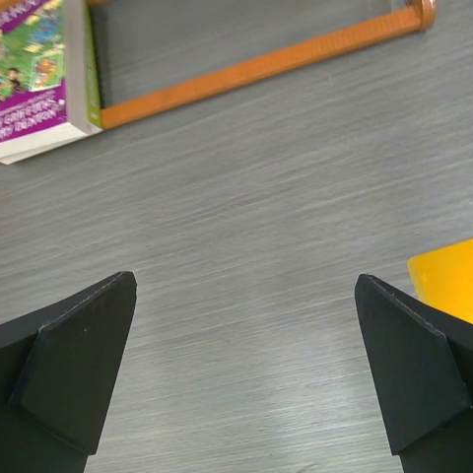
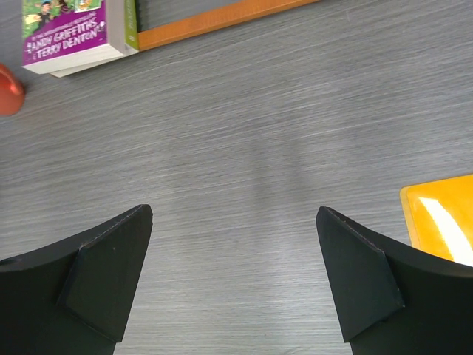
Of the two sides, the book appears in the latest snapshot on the left.
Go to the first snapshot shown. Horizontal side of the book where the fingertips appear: right
